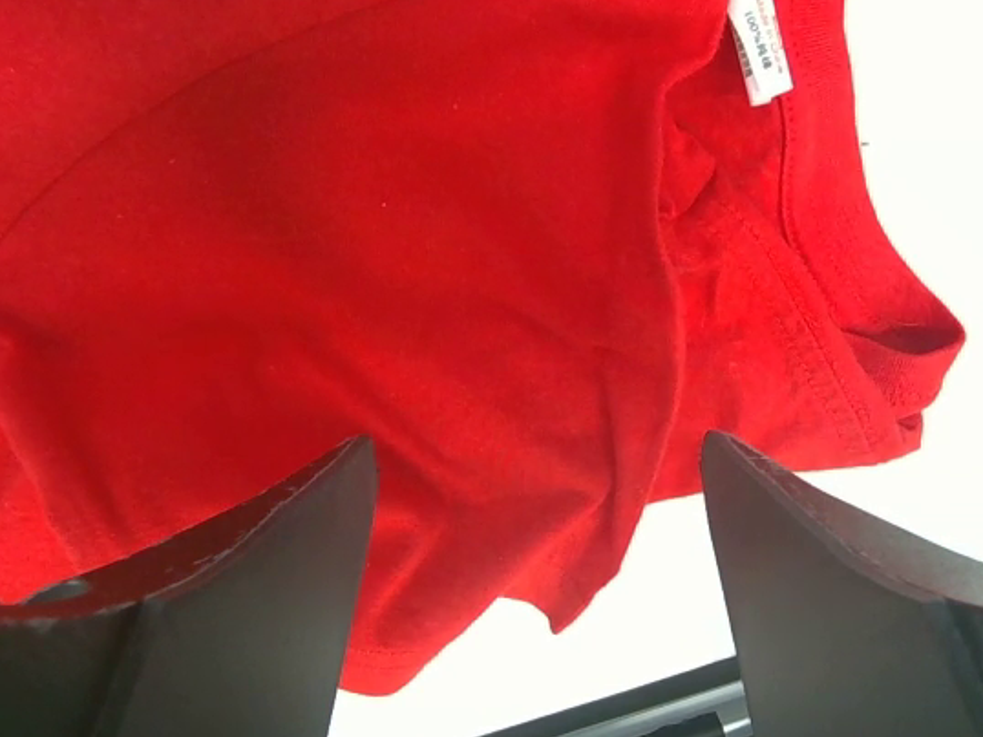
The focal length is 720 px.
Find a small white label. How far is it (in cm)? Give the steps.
Pixel: (750, 4)
Edge pixels: (736, 45), (779, 35)
Apparent size = √((779 − 736)² + (45 − 35)²) = 44 px
Physical size ≈ 1.0 cm
Distance = focal length × physical size / apparent size = 720 × 1.0 / 44 = 16.4 cm
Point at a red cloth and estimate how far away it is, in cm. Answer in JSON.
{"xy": [433, 187], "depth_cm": 16.6}
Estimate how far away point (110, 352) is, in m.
0.169
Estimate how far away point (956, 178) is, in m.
0.202
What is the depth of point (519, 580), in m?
0.228
